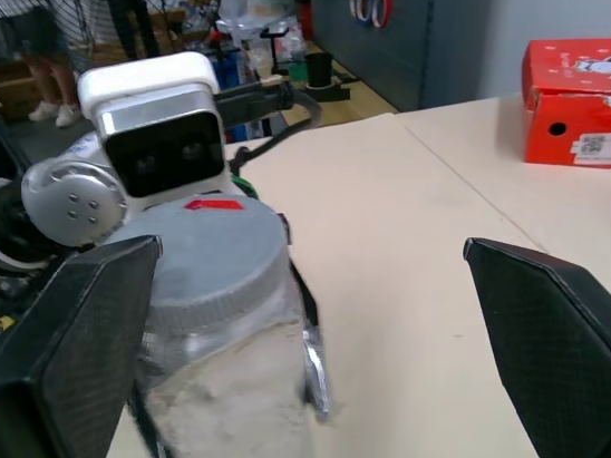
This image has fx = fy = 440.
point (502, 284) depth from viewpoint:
89 mm
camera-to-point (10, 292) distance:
298 mm
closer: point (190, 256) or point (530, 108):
Point (190, 256)
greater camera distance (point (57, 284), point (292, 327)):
Point (292, 327)
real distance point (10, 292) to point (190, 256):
258 mm
